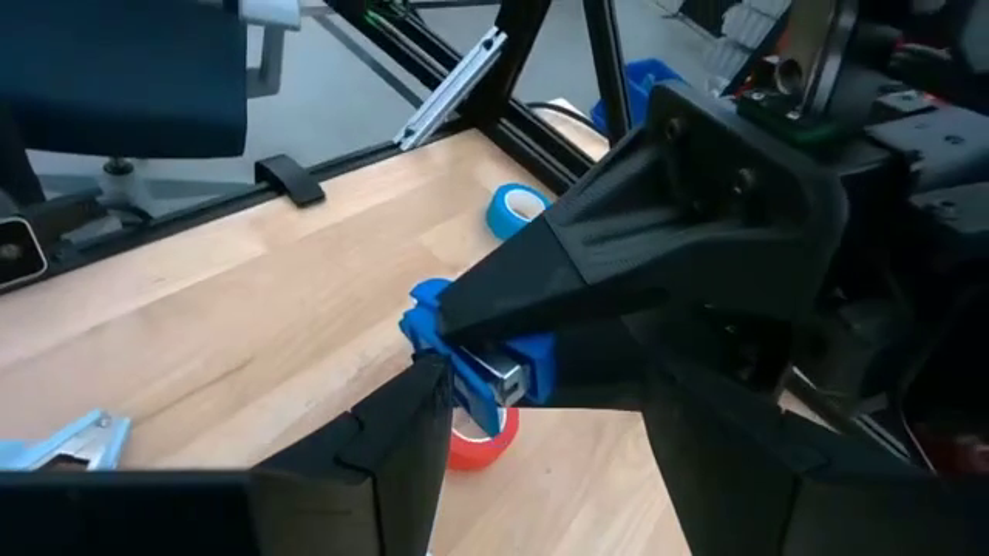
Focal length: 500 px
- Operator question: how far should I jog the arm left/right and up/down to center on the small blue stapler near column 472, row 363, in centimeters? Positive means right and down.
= (-1.6, -0.2)
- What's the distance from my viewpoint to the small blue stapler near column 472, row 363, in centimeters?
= 10.7
